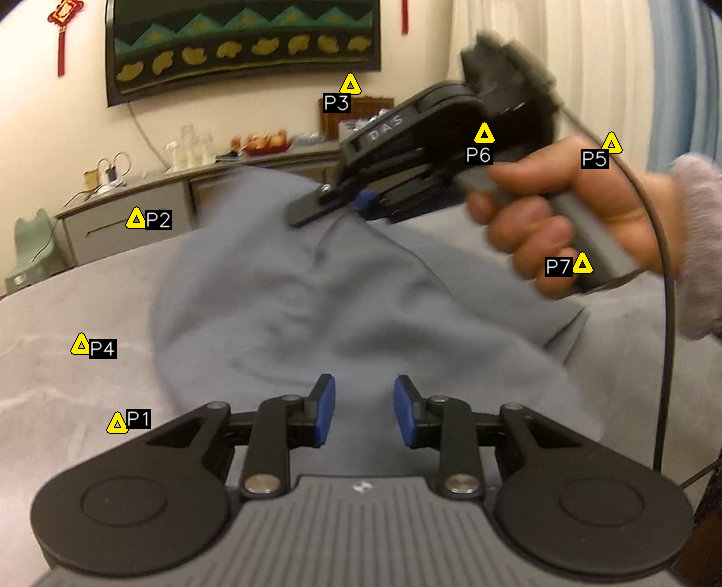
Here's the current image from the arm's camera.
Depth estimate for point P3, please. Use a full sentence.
The range from the camera to point P3 is 1560 mm.
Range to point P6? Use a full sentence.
In this image, the depth of point P6 is roughly 154 mm.
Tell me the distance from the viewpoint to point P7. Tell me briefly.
Point P7 is at a depth of 144 mm.
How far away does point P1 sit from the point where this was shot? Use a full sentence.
The distance between the lens and point P1 is 198 mm.
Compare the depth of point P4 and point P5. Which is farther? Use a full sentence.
Of point P4 and point P5, the more remote from the camera is point P5.
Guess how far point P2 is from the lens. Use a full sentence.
Point P2 has a depth from the camera of 1157 mm.
